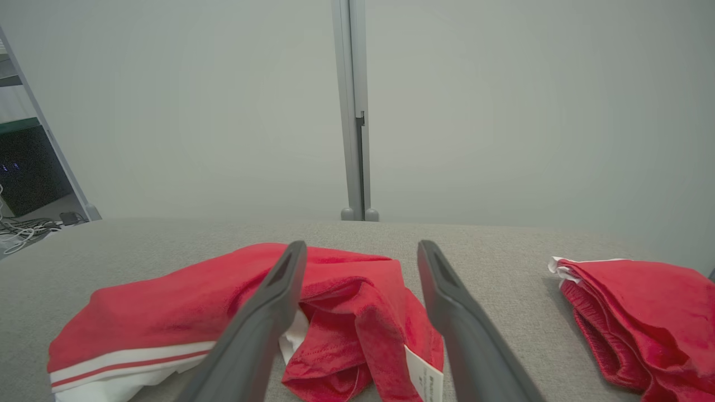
Could you estimate how far the white tag is from the camera? (Use "unknown" if it's out of view.)
14.2 cm

How far from the camera would you say the surface at (549, 183) is?
66.9 cm

